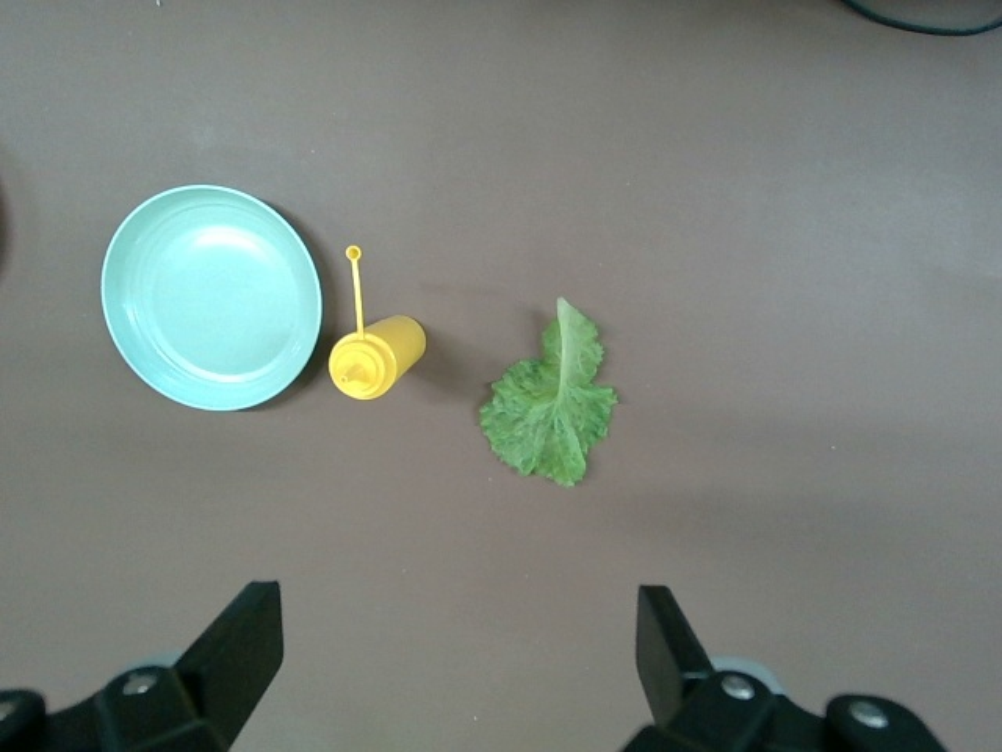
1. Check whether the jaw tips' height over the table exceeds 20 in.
no
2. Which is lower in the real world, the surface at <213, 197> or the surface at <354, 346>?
the surface at <213, 197>
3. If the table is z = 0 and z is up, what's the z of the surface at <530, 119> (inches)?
~0.0 in
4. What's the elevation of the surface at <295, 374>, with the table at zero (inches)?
~1.1 in
